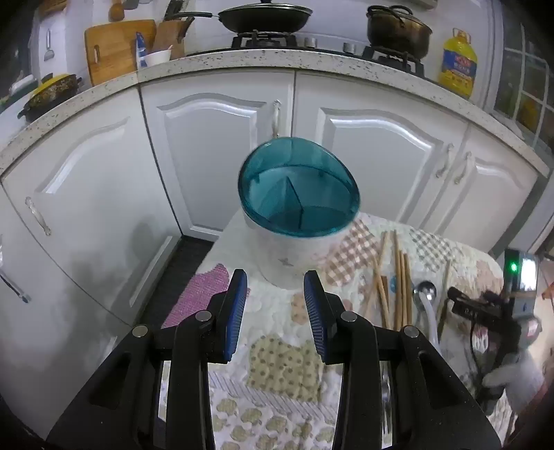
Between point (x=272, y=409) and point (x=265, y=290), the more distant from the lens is point (x=265, y=290).
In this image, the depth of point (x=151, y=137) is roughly 21.9 inches.
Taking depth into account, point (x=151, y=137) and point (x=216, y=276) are 21.8 inches apart.
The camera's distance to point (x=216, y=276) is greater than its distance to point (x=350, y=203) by 2.5 inches.
